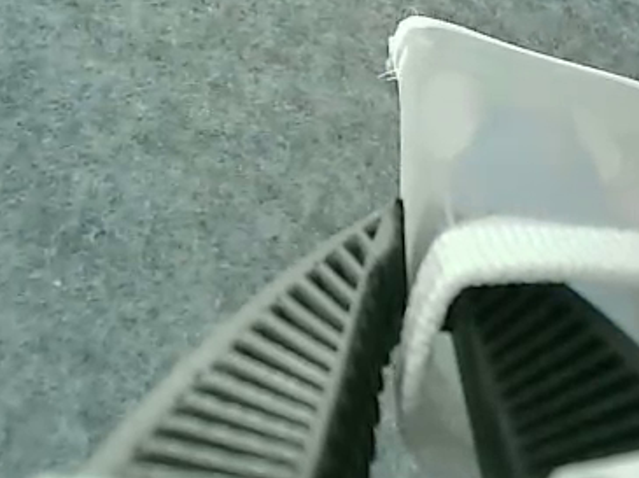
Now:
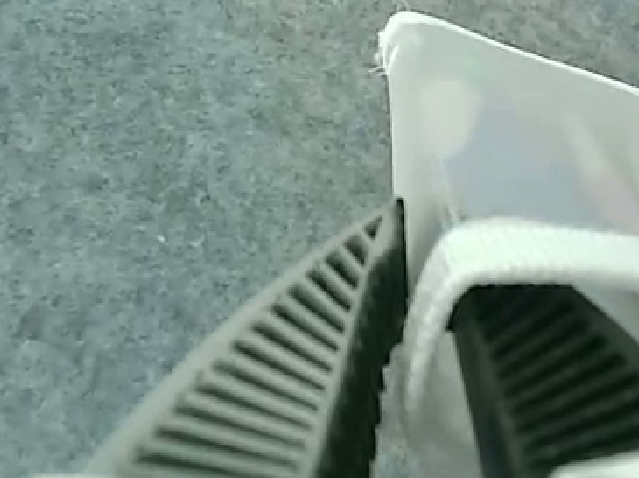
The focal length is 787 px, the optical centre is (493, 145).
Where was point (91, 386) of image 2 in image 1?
[5, 446]
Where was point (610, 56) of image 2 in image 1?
[506, 20]
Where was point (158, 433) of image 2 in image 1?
on the gripper
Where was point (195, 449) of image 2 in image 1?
on the gripper
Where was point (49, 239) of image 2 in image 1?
out of view
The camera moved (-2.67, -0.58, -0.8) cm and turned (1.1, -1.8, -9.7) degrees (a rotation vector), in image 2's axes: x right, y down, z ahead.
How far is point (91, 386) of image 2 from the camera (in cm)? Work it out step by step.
Same point in image 1: (5, 446)
Lens distortion: small
Without the rotation = (5, 446) rotated by (-1.1, 1.8, 9.7) degrees = (-9, 374)
Parallax in x = -9 - 91 = -100 px
Pixels from centre = -9 - 493 = -502 px
Depth = (focal length * move right - pixels from centre * move ahead) / parallax = (787 * (-2.67) - (-502) * (-0.8)) / (-100) = (-2101.29 - 401.6) / (-100) = -2502.89 / (-100) = 25.0 cm
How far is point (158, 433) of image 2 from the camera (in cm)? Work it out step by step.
Same point in image 1: it moves with the camera, so can't triangulate
Depth ~ 8.6 cm
